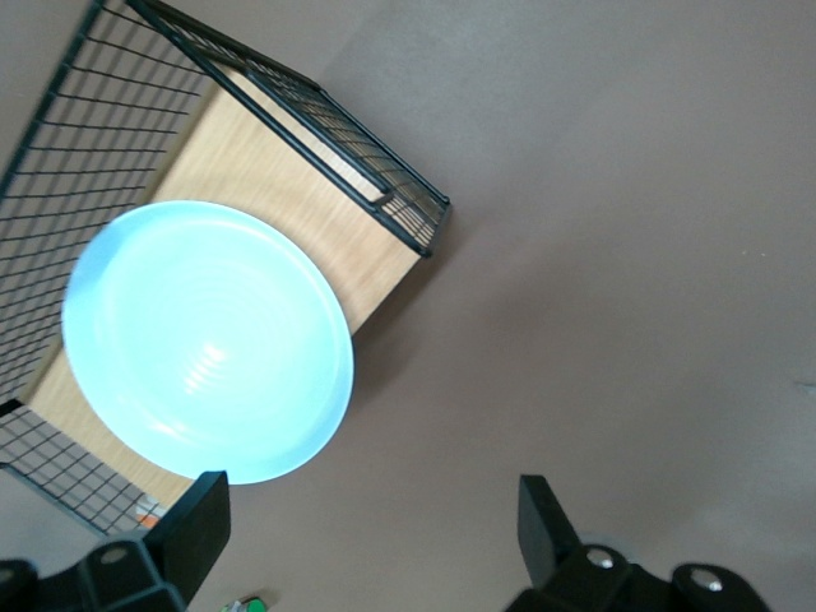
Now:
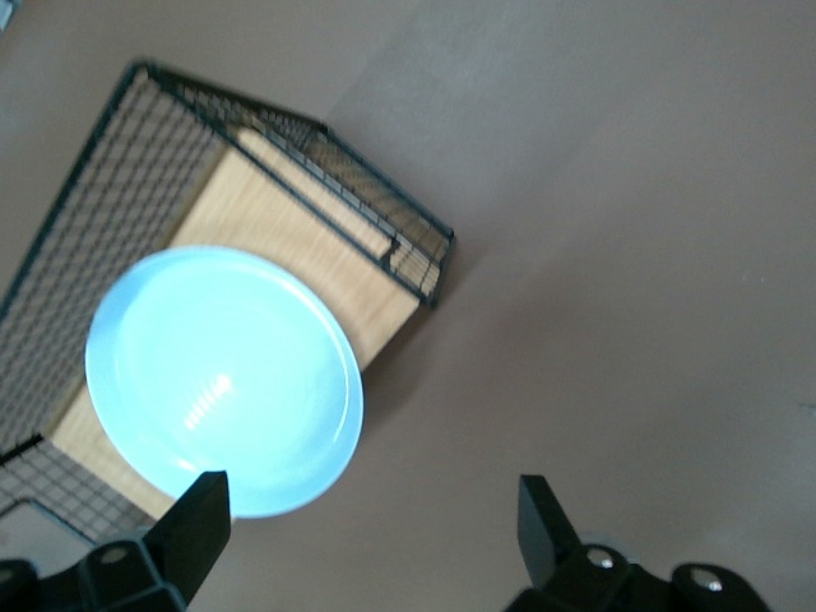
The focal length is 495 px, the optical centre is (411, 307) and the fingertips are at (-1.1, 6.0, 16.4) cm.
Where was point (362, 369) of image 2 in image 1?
[352, 332]
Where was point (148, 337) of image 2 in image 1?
[130, 299]
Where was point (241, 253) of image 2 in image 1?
[227, 208]
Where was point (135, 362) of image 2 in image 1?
[117, 326]
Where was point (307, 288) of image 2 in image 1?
[296, 246]
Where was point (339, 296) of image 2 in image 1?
[330, 256]
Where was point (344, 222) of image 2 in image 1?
[338, 170]
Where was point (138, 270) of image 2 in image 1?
[117, 225]
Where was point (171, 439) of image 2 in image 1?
[157, 410]
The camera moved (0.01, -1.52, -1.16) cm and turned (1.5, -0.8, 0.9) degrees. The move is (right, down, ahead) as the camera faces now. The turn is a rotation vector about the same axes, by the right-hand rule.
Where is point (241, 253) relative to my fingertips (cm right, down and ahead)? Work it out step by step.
Same point in image 1: (227, 208)
Lens distortion: small
Without the rotation = (227, 208) rotated by (-1.5, 0.8, -0.9) degrees = (234, 225)
Disparity in y = 225 - 253 = -28 px
Pixels from centre = 225 - 307 = -82 px
Depth = (focal length * move down - pixels from centre * move ahead) / disparity = (495 * (-1.52) - (-82) * (-1.16)) / (-28) = (-752.4 - 95.12) / (-28) = -847.52 / (-28) = 30.3 cm
Right of the camera = (x - centre x) * depth / focal length = (241 - 411) * 30.3 / 495 = -10.4 cm
Down from the camera = (y - centre y) * depth / focal length = (253 - 307) * 30.3 / 495 = -3.3 cm
Offset = (right, down, depth) - fingertips = (-10.4, -3.3, 30.3) - (-1.1, 6.0, 16.4) = (-9.3, -9.3, 13.9) cm
Would the fingertips close on that exact spot? no
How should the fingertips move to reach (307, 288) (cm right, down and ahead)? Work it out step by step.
Same point in image 1: (296, 246)
Lens distortion: small
Without the rotation = (296, 246) rotated by (-1.5, 0.8, -0.9) degrees = (303, 261)
Disparity in y = 261 - 288 = -27 px
Pixels from centre = 261 - 307 = -46 px
Depth = (focal length * move down - pixels from centre * move ahead) / disparity = (495 * (-1.52) - (-46) * (-1.16)) / (-27) = (-752.4 - 53.36) / (-27) = -805.76 / (-27) = 29.8 cm
Right of the camera = (x - centre x) * depth / focal length = (307 - 411) * 29.8 / 495 = -6.3 cm
Down from the camera = (y - centre y) * depth / focal length = (288 - 307) * 29.8 / 495 = -1.1 cm
Offset = (right, down, depth) - fingertips = (-6.3, -1.1, 29.8) - (-1.1, 6.0, 16.4) = (-5.2, -7.1, 13.4) cm
Would the fingertips close on that exact spot? no
